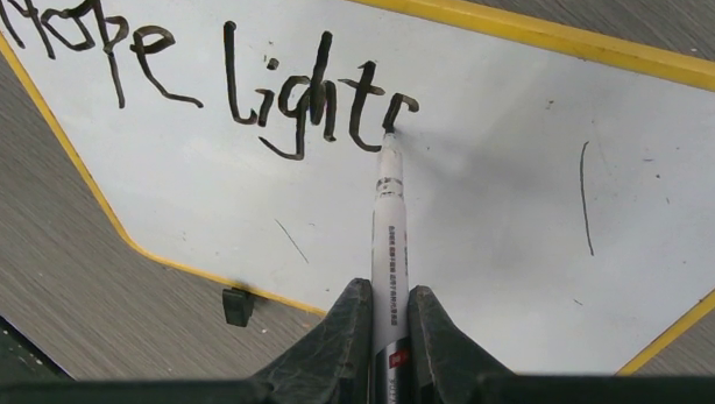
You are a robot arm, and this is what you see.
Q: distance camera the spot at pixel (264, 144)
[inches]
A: 8.2 inches
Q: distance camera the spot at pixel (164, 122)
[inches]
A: 8.7 inches
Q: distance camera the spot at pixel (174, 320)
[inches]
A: 14.2 inches
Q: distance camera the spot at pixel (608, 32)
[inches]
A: 11.5 inches
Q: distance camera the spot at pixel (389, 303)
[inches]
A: 4.8 inches
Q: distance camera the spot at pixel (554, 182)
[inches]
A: 6.8 inches
